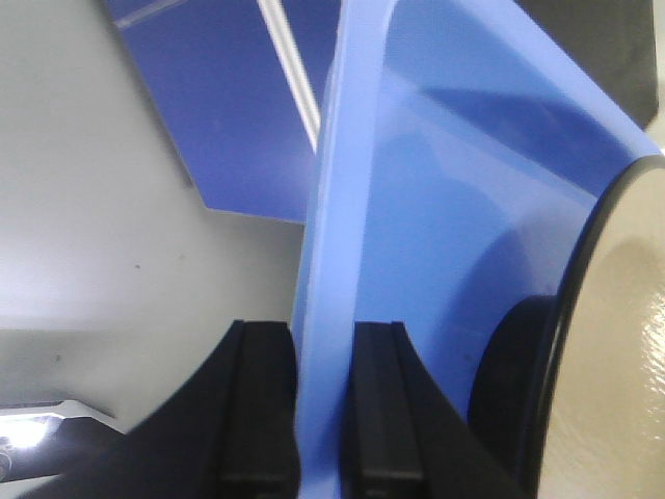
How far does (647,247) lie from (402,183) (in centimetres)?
10.7

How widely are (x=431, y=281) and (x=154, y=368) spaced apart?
1.127 metres

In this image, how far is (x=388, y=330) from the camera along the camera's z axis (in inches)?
4.24

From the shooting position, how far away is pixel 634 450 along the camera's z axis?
0.234 metres

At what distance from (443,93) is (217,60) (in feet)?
2.069

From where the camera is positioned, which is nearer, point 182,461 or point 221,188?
point 182,461

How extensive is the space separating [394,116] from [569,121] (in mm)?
89

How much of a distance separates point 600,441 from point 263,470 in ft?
0.632

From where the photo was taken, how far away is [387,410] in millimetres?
82

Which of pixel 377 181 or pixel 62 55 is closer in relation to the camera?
pixel 377 181

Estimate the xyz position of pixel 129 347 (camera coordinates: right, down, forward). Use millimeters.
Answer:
(-424, 267, 1148)

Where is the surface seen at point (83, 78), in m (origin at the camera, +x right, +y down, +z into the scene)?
(-0.448, -0.283, 0.979)

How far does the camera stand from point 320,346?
102mm

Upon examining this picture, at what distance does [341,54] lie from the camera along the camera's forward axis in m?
0.135

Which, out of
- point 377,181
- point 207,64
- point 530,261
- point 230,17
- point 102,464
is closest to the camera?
point 102,464

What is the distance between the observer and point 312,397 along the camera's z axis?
0.322 ft

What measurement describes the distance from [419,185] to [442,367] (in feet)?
0.241

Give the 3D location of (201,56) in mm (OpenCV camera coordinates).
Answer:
(-182, -262, 789)

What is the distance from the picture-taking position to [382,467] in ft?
0.227

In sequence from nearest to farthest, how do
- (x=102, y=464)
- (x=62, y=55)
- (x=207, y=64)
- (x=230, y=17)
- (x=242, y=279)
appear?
(x=102, y=464) < (x=230, y=17) < (x=207, y=64) < (x=62, y=55) < (x=242, y=279)

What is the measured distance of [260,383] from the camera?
0.089 metres

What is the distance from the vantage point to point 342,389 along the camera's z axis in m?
0.102

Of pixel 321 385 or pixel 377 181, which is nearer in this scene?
pixel 321 385
